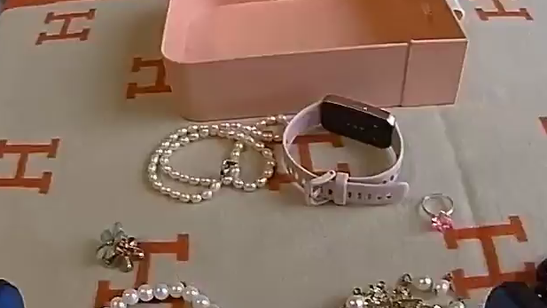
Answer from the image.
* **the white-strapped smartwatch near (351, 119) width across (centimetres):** 6.8
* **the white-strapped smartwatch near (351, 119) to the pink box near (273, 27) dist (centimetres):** 12.0
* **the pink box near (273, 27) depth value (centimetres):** 39.0
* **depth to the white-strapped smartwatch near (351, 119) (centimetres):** 29.9
